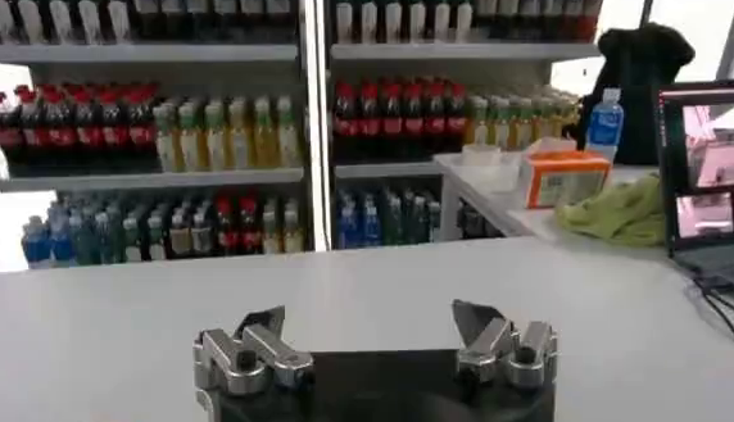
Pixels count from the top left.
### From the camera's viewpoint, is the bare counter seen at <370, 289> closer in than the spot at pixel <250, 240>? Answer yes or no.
yes

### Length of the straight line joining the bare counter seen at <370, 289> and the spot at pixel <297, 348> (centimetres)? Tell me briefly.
About 13.4 centimetres, straight-line.

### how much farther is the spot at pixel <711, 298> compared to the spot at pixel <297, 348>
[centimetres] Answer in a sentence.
The spot at pixel <711, 298> sits 9.5 centimetres further back.

